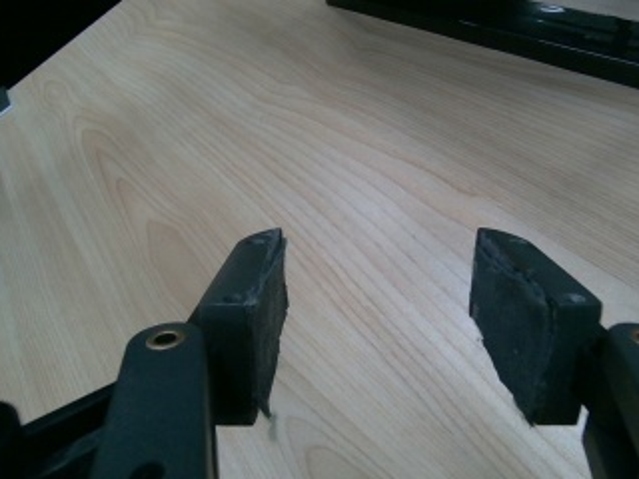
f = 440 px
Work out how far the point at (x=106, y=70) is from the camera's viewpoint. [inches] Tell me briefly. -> The depth is 16.1 in.
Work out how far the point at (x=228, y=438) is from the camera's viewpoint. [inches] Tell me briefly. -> The depth is 7.4 in.
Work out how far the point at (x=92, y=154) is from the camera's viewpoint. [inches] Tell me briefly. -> The depth is 13.5 in.
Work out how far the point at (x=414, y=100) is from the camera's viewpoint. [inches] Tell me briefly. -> The depth is 9.7 in.
